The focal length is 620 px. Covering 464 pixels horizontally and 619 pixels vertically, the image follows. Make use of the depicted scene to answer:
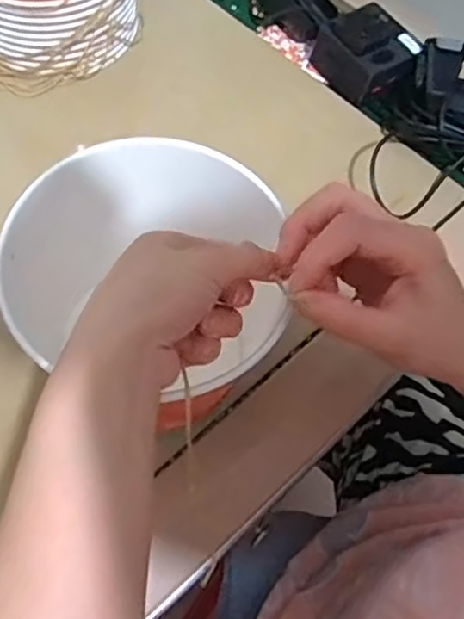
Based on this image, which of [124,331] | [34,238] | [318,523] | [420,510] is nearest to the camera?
[124,331]

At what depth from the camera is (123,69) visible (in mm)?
566

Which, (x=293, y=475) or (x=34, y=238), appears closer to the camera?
(x=34, y=238)

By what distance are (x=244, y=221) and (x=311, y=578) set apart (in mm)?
337

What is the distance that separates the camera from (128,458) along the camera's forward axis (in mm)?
244

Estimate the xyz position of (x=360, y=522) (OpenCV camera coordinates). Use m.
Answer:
(0.110, 0.184, 0.567)

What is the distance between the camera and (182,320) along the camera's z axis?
0.888 feet

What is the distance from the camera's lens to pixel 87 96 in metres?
0.560

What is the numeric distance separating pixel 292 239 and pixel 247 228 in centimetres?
5.8

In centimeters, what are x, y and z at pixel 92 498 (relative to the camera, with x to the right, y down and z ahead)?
(-5.2, 7.0, 23.1)

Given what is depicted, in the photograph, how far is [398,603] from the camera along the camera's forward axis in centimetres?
36.4

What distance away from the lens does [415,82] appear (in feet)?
1.808

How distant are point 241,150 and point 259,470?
0.288m

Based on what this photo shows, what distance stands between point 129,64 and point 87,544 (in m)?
0.470

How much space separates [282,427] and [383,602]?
0.149 metres

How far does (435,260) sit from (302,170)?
0.285 meters

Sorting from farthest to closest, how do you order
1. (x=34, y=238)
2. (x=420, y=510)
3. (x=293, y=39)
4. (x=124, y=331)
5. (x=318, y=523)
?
(x=318, y=523) > (x=293, y=39) > (x=420, y=510) > (x=34, y=238) > (x=124, y=331)

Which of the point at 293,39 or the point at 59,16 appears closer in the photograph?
the point at 59,16

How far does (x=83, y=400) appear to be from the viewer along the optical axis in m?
0.240

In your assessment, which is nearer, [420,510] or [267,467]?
[267,467]

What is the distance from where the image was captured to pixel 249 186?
36.2cm

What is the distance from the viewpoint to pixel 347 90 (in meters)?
0.588

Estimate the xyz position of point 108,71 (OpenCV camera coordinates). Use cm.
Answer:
(-11.7, -22.4, 56.4)
